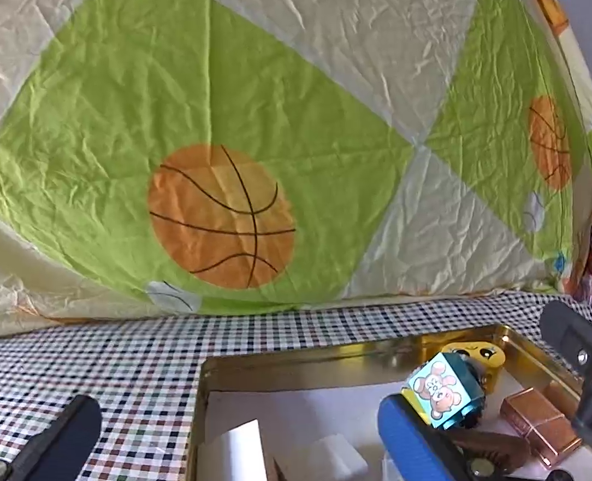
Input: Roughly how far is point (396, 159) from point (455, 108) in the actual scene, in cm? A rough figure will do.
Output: I get 13 centimeters.
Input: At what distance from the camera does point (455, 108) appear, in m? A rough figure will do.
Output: About 0.39 meters from the camera.
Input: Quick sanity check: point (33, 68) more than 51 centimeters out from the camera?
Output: No
